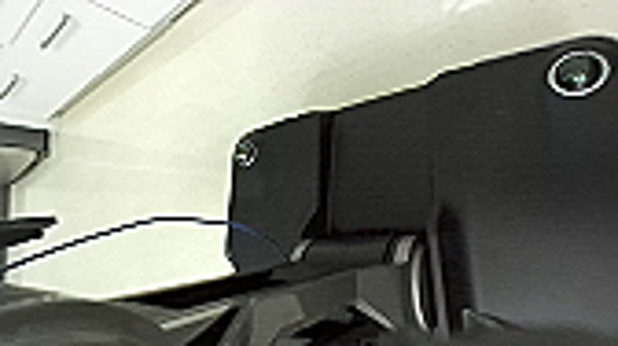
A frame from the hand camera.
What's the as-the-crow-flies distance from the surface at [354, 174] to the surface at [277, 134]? Estimated: 7.2 inches.
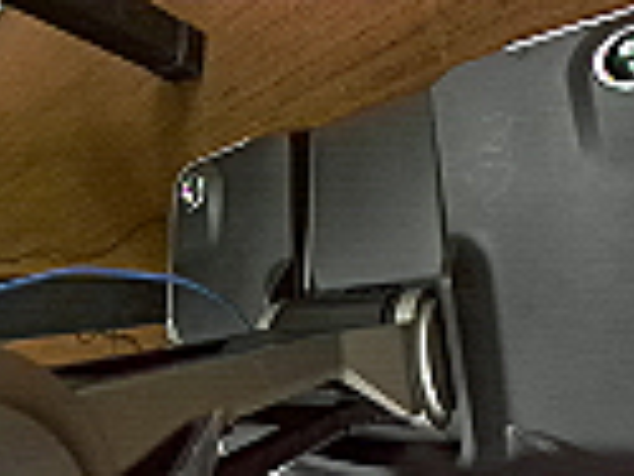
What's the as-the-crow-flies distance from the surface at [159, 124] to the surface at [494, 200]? Estimated: 28.8 inches.
